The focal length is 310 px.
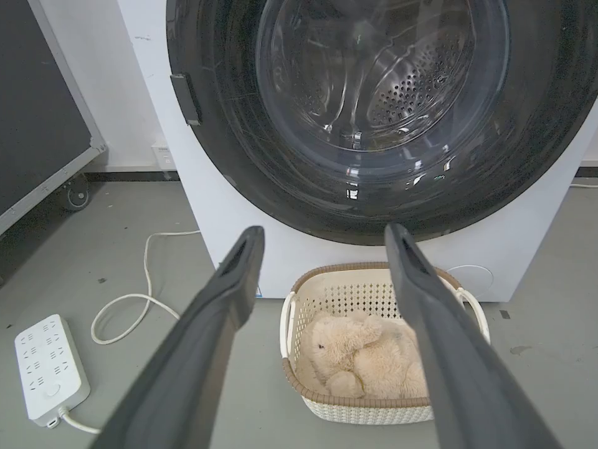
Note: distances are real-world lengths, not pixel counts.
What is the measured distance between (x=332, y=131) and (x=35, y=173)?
0.940 meters

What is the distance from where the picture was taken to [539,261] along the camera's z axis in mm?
699

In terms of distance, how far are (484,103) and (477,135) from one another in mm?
42

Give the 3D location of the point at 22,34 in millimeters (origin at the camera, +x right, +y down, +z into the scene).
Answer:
(-754, -516, 844)

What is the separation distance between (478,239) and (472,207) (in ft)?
0.400

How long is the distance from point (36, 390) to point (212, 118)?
2.040ft

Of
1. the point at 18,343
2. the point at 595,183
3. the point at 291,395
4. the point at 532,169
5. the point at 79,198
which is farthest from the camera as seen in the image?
the point at 79,198

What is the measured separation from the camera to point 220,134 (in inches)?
16.37

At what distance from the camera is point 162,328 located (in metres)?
0.702

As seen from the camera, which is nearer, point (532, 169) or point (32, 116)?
point (532, 169)

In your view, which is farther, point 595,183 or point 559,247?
point 595,183

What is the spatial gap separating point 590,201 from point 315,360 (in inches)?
39.01

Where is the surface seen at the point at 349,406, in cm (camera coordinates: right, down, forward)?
(6.5, 23.8, 39.6)

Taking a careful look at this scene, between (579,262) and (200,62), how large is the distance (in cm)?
92.1

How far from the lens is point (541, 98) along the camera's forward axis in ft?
1.022

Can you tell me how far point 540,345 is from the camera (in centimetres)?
54.7

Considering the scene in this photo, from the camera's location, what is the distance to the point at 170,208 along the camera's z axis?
1079mm

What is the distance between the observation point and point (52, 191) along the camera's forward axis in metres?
0.985

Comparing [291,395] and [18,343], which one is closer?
[291,395]

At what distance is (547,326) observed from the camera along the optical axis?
1.874 ft

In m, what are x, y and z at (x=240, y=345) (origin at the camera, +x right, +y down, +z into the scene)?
(-0.118, 0.247, 0.641)

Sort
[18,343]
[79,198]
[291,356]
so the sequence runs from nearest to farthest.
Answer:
1. [291,356]
2. [18,343]
3. [79,198]

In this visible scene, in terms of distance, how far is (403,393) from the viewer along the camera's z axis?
1.453 ft
